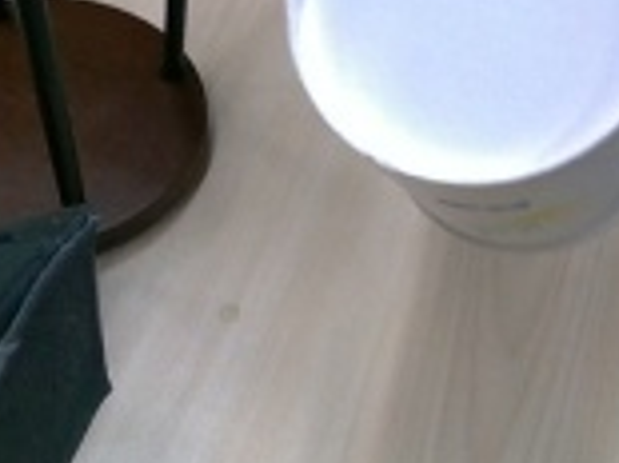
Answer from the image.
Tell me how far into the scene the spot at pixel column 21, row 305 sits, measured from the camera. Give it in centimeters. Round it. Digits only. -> 8
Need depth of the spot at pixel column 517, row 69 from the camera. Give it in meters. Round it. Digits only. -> 0.11
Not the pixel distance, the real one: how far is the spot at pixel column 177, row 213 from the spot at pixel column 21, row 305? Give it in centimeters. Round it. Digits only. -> 19
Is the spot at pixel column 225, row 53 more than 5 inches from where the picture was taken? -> Yep
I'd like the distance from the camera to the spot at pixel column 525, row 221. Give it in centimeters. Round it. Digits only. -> 13
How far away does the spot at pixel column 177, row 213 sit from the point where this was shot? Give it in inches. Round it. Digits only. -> 11
